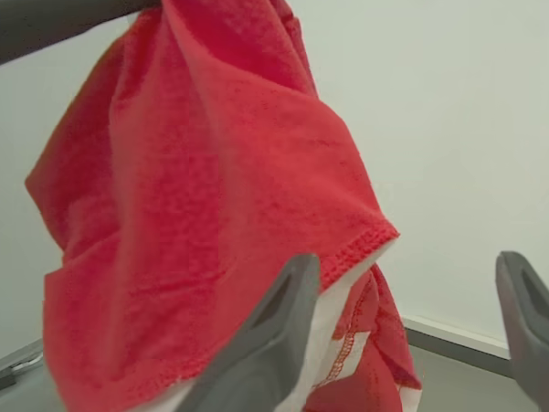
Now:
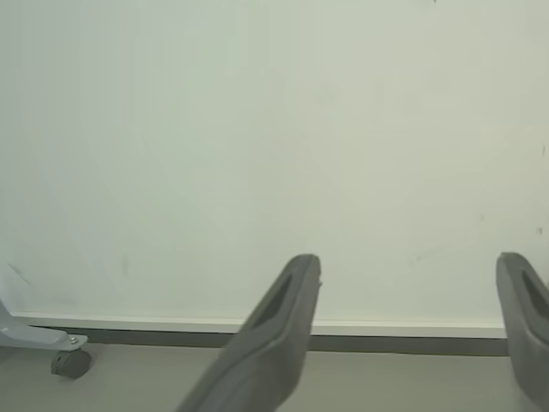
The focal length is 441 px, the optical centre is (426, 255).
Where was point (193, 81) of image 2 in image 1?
[401, 66]
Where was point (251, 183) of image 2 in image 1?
[435, 179]
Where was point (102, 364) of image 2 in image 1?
hidden
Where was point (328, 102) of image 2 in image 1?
[540, 105]
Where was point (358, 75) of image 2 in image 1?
out of view
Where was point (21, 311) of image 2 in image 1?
hidden
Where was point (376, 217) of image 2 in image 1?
out of view
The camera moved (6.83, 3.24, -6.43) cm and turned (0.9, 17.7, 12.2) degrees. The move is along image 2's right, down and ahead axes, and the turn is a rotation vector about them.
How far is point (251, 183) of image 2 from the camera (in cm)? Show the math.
Match in image 1: (435, 179)
Lens distortion: small
Without the rotation = (435, 179) rotated by (-0.9, -17.7, -12.2) degrees = (280, 197)
Disparity in x = 280 − 251 = 29 px
Pixels from centre = 280 − 426 = -146 px
Depth = (focal length × move right − pixels from centre × move ahead) / disparity = (441 × 6.83 − (-146) × (-6.43)) / 29 = (3012.03 − 938.78) / 29 = 2073.25 / 29 = 71.5 cm
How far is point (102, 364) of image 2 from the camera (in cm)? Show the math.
Match in image 1: hidden, so can't triangulate
Depth ≈ 84.6 cm
